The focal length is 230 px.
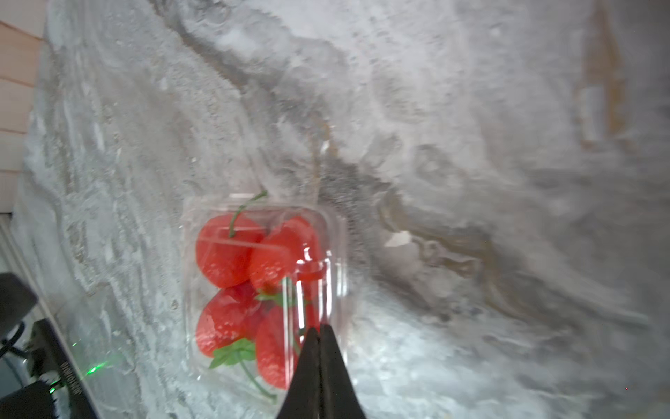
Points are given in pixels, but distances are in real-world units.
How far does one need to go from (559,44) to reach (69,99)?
42.7cm

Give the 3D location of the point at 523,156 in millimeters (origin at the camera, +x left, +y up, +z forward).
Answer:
(-84, 19, 97)

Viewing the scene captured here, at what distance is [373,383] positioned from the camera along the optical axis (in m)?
0.13

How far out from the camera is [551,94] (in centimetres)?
9.3

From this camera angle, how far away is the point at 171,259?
0.643 feet

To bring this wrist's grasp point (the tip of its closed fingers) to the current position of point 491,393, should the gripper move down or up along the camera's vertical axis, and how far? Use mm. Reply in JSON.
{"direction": "down", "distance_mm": 27}

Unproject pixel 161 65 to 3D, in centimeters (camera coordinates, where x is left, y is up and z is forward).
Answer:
(13.4, 11.0, 19.6)

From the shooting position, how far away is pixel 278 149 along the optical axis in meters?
0.15

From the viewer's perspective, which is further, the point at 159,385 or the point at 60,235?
the point at 60,235

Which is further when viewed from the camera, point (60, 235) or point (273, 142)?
point (60, 235)

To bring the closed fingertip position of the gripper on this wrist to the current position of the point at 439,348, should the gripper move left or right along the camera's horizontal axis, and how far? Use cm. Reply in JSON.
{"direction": "right", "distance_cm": 5.6}

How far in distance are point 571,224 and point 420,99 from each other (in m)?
0.08

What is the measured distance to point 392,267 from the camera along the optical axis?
12.1cm

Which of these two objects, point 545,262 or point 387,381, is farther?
point 387,381

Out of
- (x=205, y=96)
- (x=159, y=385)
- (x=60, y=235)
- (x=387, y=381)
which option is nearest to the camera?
(x=387, y=381)

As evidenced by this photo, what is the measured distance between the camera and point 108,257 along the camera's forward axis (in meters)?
0.24

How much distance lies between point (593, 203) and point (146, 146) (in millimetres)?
289

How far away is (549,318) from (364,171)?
0.10 m

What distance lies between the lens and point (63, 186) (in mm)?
281

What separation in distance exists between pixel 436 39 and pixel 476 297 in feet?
0.37

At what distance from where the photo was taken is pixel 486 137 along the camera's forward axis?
102 mm

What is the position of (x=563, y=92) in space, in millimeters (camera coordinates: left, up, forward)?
(-95, 42, 91)

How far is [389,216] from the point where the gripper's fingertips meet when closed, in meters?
0.06

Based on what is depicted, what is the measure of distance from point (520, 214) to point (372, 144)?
0.232 ft

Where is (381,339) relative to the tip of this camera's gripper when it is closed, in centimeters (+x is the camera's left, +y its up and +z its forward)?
(-3.1, -1.5, 2.9)

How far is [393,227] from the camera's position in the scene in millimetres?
120

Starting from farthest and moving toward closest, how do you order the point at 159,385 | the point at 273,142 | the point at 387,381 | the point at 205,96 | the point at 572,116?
1. the point at 159,385
2. the point at 205,96
3. the point at 273,142
4. the point at 387,381
5. the point at 572,116
